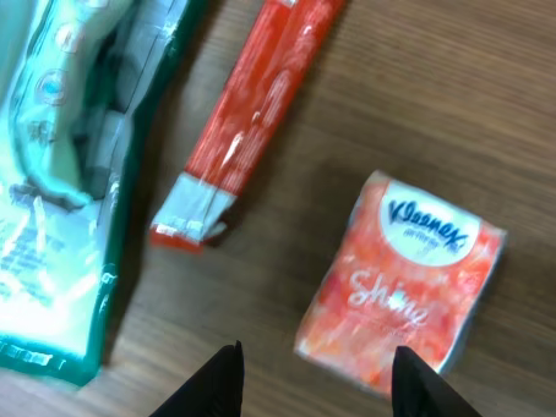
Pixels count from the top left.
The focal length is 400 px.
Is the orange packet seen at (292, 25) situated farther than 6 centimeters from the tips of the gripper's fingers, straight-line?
yes
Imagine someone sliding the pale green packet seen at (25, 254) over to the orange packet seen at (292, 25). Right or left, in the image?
right
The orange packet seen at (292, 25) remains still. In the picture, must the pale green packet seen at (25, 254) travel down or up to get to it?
up
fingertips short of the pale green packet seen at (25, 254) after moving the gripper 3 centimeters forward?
yes
